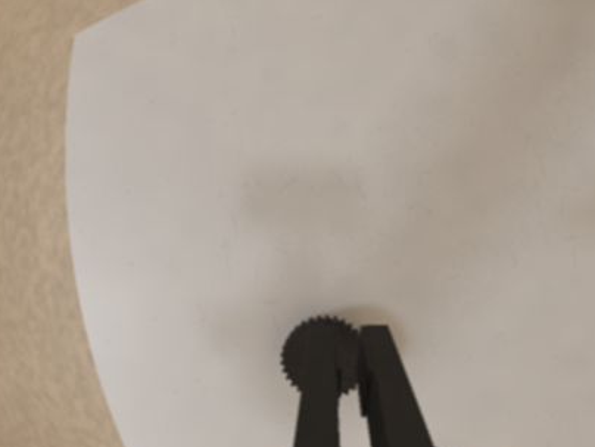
The distance from the fingertips to the gear is 3.0 in.
Using the gripper's own axes, the move from the fingertips to the point at (332, 251) is 0.1 in to the left, 0.1 in up and 3.3 in forward.
The point at (211, 362) lies roughly 4.9 in from the fingertips.
